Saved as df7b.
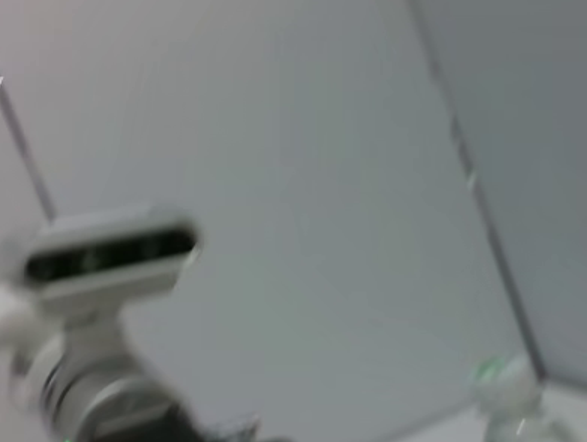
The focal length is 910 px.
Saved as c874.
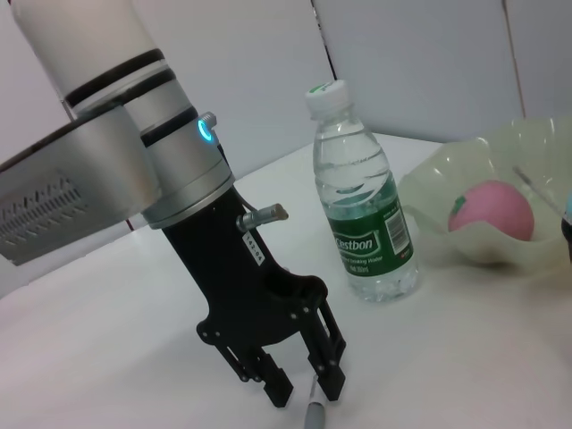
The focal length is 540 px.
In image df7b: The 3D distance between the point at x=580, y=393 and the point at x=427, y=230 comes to 22.2 centimeters.
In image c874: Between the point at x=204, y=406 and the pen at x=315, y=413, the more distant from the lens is the point at x=204, y=406.
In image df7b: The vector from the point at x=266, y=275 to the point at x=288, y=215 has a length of 6.3 centimeters.
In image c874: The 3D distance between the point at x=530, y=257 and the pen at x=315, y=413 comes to 18.8 centimeters.
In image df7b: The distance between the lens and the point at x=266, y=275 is 88.4 centimeters.
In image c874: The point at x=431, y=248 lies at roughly 49.5 centimeters from the camera.
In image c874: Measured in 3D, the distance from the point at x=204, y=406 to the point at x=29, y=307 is 38.4 centimeters.
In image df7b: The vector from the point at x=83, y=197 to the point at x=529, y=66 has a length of 41.3 centimeters.
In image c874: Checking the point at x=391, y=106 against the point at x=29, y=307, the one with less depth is the point at x=29, y=307.
